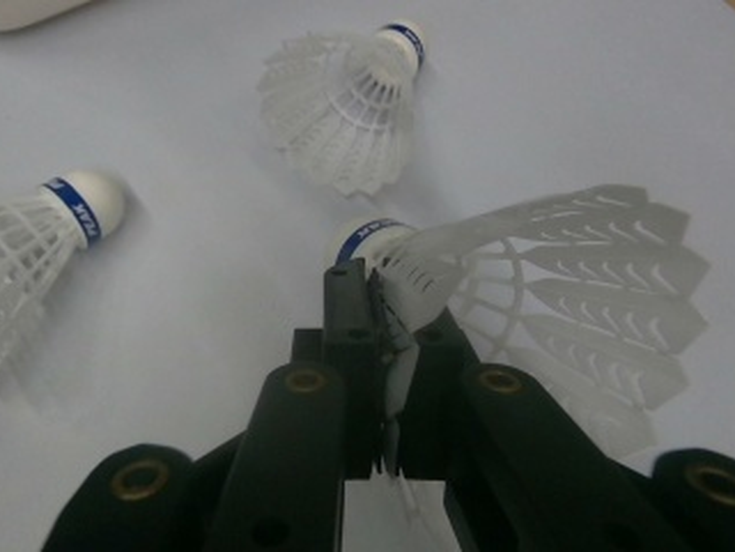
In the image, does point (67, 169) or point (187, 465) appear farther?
point (67, 169)

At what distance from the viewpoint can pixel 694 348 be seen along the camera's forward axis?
22.0 cm

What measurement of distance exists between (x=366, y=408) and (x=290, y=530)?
0.03 meters

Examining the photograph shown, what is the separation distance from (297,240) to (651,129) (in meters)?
0.18

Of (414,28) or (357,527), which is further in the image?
(414,28)

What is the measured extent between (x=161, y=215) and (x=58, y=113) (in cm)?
6.4

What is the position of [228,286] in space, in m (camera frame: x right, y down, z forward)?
(-0.054, 0.004, 0.188)

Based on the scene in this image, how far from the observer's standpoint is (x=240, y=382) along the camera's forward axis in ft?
0.58

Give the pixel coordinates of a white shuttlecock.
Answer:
[552, 286]

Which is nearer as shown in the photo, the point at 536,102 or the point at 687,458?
the point at 687,458

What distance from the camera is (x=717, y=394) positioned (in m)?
0.21

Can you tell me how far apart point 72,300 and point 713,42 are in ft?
1.11

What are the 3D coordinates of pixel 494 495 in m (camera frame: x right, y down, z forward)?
(0.016, 0.027, 0.064)

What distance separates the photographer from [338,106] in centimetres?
21.7

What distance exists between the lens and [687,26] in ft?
0.93

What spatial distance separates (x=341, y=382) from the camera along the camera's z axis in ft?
0.24

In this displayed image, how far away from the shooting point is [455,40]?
24.9 centimetres

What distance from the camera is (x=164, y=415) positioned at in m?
0.17
